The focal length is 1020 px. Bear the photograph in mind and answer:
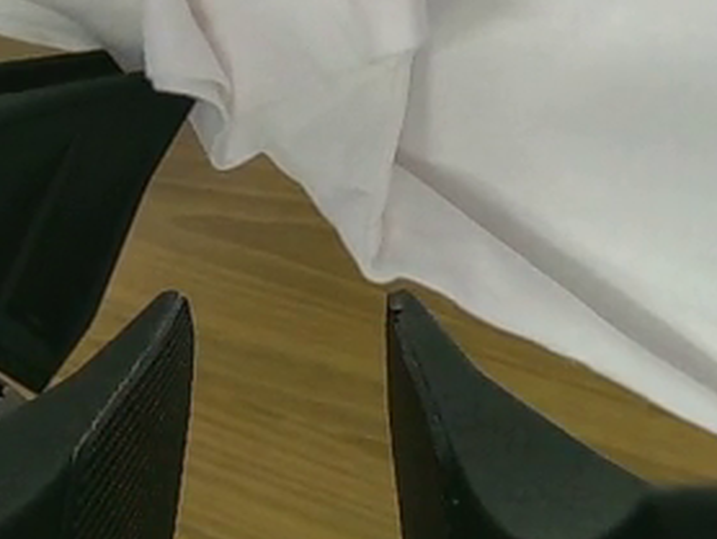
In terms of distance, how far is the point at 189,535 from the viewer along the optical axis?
42.7 cm

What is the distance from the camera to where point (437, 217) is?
9.45 inches

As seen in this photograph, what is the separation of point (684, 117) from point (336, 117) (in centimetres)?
8.0

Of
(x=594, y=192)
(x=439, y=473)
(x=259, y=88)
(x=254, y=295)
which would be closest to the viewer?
(x=439, y=473)

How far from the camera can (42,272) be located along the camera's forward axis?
0.739 feet

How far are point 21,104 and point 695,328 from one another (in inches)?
6.16

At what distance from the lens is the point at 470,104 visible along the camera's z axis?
0.229 metres

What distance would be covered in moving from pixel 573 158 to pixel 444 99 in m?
0.032

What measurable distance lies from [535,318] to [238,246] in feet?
0.345

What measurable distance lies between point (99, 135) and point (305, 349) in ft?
0.359

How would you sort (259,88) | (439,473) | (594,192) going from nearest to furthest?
(439,473) < (594,192) < (259,88)

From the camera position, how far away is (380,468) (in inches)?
12.92

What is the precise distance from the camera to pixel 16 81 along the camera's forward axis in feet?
0.809

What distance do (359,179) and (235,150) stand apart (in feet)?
0.117

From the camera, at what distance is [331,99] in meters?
0.239

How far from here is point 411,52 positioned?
0.719 feet

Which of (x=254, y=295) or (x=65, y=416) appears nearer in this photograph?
(x=65, y=416)

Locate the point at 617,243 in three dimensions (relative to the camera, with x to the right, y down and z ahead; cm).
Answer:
(5.8, -0.6, 22.9)

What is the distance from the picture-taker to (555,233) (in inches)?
9.30

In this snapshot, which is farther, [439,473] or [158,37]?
[158,37]

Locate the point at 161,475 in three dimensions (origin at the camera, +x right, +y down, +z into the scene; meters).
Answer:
(-0.023, 0.024, 0.121)

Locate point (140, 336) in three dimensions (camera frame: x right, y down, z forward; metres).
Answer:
(-0.027, 0.008, 0.126)
